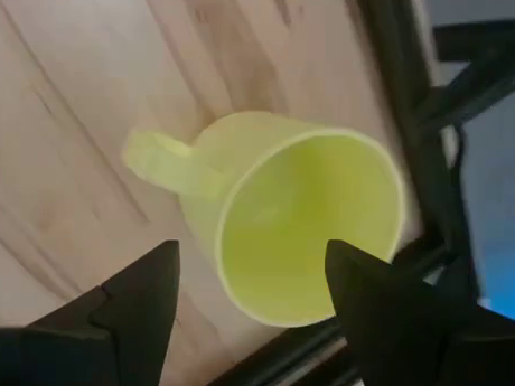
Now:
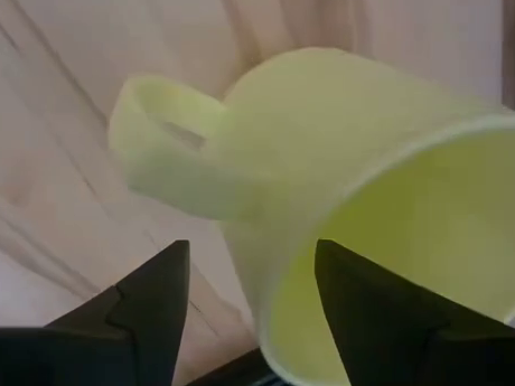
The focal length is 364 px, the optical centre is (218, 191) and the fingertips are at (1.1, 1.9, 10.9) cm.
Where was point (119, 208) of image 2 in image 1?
[119, 231]
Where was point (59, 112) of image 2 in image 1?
[79, 160]
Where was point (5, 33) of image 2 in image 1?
[46, 105]
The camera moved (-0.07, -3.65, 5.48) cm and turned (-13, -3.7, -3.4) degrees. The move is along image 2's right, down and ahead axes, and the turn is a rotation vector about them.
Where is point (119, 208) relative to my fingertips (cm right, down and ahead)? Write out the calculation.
Match in image 1: (119, 231)
Lens distortion: small
With the camera's turn undone = (119, 231) rotated by (13, 3.7, 3.4) degrees = (144, 143)
Disparity in y = 143 - 208 = -65 px
Pixels from centre = 143 - 191 = -48 px
Depth = (focal length · move down - pixels from centre · move ahead) / disparity = (364 · (-3.65) - (-48) · 5.48) / (-65) = (-1328.6 - (-263.04)) / (-65) = -1065.56 / (-65) = 16.4 cm
Right of the camera = (x - centre x) · depth / focal length = (119 - 218) · 16.4 / 364 = -4.5 cm
Down from the camera = (y - centre y) · depth / focal length = (208 - 191) · 16.4 / 364 = 0.8 cm
From the fingertips = (right, down, depth) - fingertips = (-4.5, 0.8, 16.4) - (1.1, 1.9, 10.9) = (-5.6, -1.1, 5.5) cm
Would the fingertips close on that exact spot? no
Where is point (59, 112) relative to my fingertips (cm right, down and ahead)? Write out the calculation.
Match in image 1: (79, 160)
Lens distortion: small
With the camera's turn undone = (79, 160) rotated by (13, 3.7, 3.4) degrees = (104, 67)
Disparity in x = 104 - 59 = 45 px
Pixels from centre = 104 - 218 = -114 px
Depth = (focal length · move right - pixels from centre · move ahead) / disparity = (364 · (-0.07) - (-114) · 5.48) / 45 = (-25.48 - (-624.72)) / 45 = 599.24 / 45 = 13.3 cm
Right of the camera = (x - centre x) · depth / focal length = (59 - 218) · 13.3 / 364 = -5.8 cm
Down from the camera = (y - centre y) · depth / focal length = (112 - 191) · 13.3 / 364 = -2.9 cm
From the fingertips = (right, down, depth) - fingertips = (-5.8, -2.9, 13.3) - (1.1, 1.9, 10.9) = (-6.9, -4.8, 2.4) cm
Would the fingertips close on that exact spot? no
